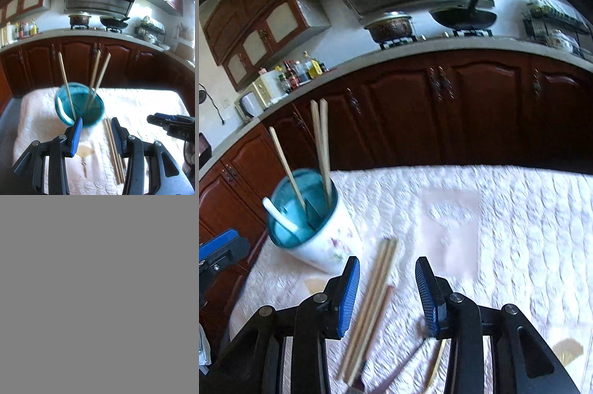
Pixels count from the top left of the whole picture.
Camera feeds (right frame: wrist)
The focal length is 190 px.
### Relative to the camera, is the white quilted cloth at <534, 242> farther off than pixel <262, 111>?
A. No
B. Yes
A.

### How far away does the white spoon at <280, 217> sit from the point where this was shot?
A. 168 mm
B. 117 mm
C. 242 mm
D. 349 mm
C.

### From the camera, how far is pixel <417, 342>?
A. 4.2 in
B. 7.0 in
B.

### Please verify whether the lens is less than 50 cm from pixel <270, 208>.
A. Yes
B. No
A.

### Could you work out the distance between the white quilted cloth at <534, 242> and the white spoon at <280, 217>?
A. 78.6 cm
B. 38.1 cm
B.

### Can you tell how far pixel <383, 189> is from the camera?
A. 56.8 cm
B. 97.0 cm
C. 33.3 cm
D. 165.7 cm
C.

